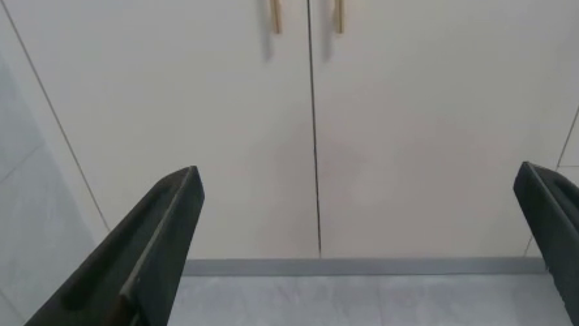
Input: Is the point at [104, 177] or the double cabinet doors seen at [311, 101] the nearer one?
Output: double cabinet doors seen at [311, 101]
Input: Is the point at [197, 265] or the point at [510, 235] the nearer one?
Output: point at [510, 235]
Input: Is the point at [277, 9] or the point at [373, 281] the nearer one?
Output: point at [277, 9]
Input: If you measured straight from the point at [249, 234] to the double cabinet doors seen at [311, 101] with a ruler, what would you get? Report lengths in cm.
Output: 31.1
